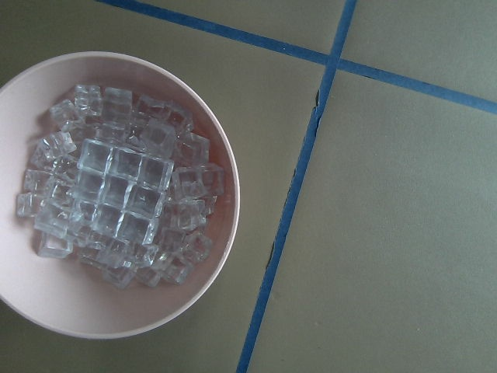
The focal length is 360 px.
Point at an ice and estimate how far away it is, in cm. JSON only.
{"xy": [87, 95], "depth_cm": 28.9}
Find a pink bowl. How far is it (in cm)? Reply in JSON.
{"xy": [63, 295], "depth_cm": 29.1}
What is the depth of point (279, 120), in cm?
33.9
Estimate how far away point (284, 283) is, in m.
0.344
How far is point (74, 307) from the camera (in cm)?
28.5
